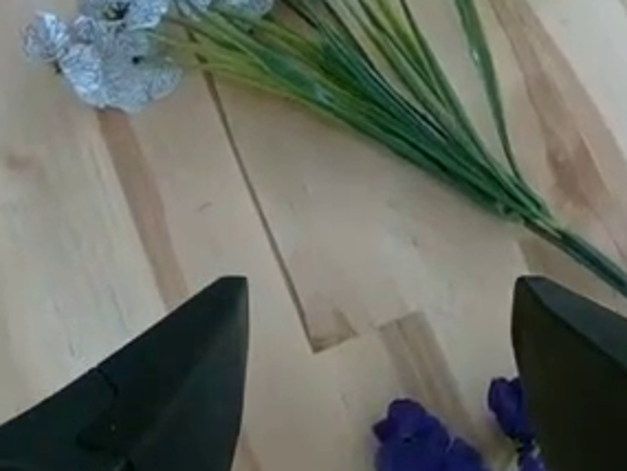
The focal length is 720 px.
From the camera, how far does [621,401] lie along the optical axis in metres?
0.076

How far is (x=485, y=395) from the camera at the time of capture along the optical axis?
260 mm

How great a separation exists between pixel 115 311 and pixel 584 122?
196mm

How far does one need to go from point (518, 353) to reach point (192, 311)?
0.048 metres

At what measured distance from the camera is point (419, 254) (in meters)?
0.269

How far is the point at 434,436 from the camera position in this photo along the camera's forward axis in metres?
0.247

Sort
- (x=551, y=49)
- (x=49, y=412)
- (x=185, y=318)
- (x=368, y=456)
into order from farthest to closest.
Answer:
(x=551, y=49)
(x=368, y=456)
(x=185, y=318)
(x=49, y=412)

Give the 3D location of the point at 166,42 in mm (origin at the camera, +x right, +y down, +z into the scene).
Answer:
(-57, -74, 272)

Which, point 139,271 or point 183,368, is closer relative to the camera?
point 183,368

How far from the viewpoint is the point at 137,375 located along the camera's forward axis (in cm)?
7.4

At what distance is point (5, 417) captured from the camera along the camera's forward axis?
0.822 feet

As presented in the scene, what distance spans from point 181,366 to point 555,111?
245mm

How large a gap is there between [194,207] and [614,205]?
6.43 inches

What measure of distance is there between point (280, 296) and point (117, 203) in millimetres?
70

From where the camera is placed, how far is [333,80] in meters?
0.269

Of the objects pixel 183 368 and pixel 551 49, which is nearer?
pixel 183 368

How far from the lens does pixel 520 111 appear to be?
0.283 metres

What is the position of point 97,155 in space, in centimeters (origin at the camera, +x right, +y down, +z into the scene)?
(-8.1, -3.1, 27.0)

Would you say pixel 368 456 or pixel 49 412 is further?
pixel 368 456

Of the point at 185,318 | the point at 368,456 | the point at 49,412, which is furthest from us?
the point at 368,456

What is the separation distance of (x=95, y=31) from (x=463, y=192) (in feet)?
0.483

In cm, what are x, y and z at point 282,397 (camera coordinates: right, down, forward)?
(-1.1, 5.7, 25.7)

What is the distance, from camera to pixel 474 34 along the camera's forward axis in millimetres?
260
